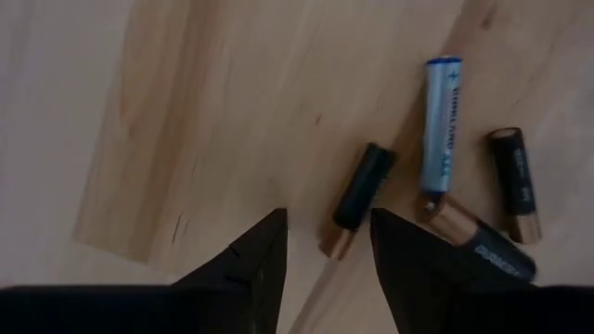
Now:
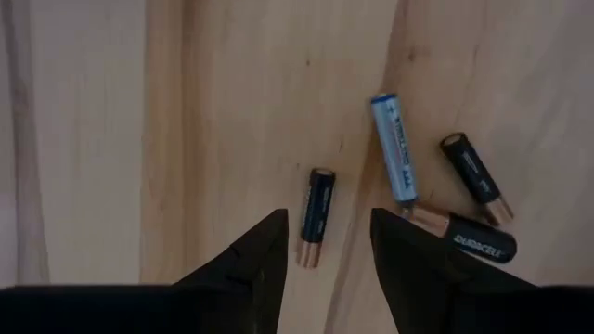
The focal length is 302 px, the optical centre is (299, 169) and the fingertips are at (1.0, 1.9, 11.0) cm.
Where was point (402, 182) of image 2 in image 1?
[438, 168]
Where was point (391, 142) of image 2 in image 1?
[439, 115]
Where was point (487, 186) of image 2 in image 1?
[528, 195]
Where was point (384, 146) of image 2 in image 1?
[430, 118]
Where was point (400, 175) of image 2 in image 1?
[438, 159]
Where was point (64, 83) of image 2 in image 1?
out of view
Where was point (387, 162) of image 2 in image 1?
[426, 139]
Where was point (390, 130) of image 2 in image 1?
[442, 101]
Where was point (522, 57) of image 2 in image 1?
out of view
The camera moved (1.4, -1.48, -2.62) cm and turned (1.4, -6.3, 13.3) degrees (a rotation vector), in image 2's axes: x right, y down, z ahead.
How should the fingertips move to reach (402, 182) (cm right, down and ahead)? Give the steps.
Match in image 1: (438, 168)
Lens distortion: small
Corrected for the turn = (438, 168) rotated by (-1.4, 6.3, -13.3) degrees = (477, 138)
Disparity in x = 477 - 402 = 75 px
Pixels from centre = 477 - 299 = 178 px
Depth = (focal length × move right - pixels from centre × move ahead) / disparity = (302 × 1.4 - 178 × (-2.62)) / 75 = (422.8 - (-466.36)) / 75 = 889.16 / 75 = 11.9 cm
Right of the camera = (x - centre x) × depth / focal length = (402 - 299) × 11.9 / 302 = 4.1 cm
Down from the camera = (y - centre y) × depth / focal length = (182 - 169) × 11.9 / 302 = 0.5 cm
From the fingertips = (right, down, depth) - fingertips = (4.1, 0.5, 11.9) - (1.0, 1.9, 11.0) = (3.1, -1.4, 0.9) cm
Would closing now pinch that exact spot? maybe
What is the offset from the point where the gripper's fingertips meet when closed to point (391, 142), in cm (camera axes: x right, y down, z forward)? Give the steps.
Match in image 1: (439, 115)
Lens distortion: small
Corrected for the turn = (439, 115) rotated by (-1.4, 6.3, -13.3) degrees = (464, 83)
Disparity in x = 464 - 391 = 73 px
Pixels from centre = 464 - 299 = 165 px
Depth = (focal length × move right - pixels from centre × move ahead) / disparity = (302 × 1.4 - 165 × (-2.62)) / 73 = (422.8 - (-432.3)) / 73 = 855.1 / 73 = 11.7 cm
Right of the camera = (x - centre x) × depth / focal length = (391 - 299) × 11.7 / 302 = 3.6 cm
Down from the camera = (y - centre y) × depth / focal length = (142 - 169) × 11.7 / 302 = -1.0 cm
From the fingertips = (right, down, depth) - fingertips = (3.6, -1.0, 11.7) - (1.0, 1.9, 11.0) = (2.6, -2.9, 0.7) cm
Would closing now pinch that exact spot? no
